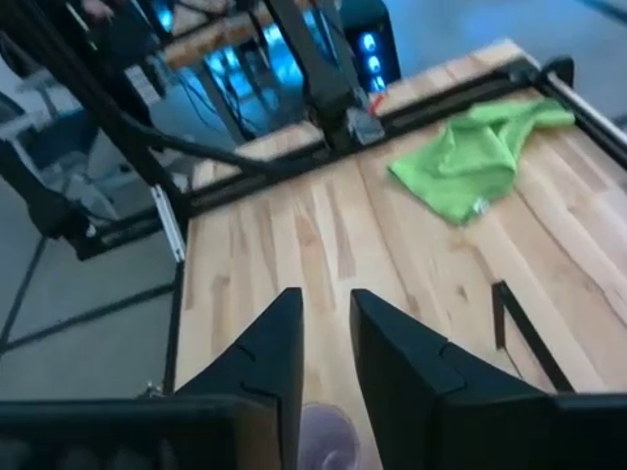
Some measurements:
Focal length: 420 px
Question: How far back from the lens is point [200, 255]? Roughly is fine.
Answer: 82 centimeters

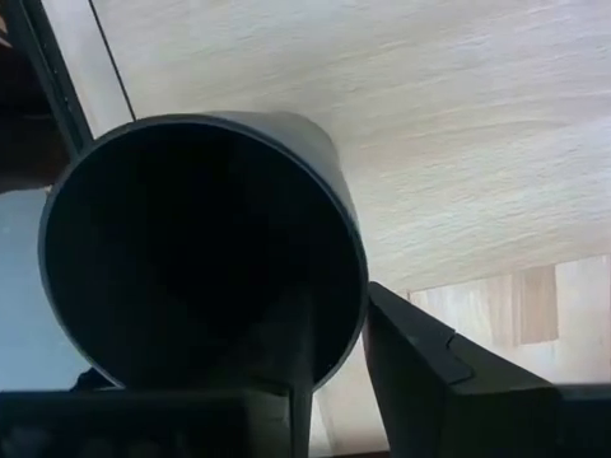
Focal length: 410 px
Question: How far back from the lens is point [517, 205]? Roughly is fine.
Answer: 21 centimeters

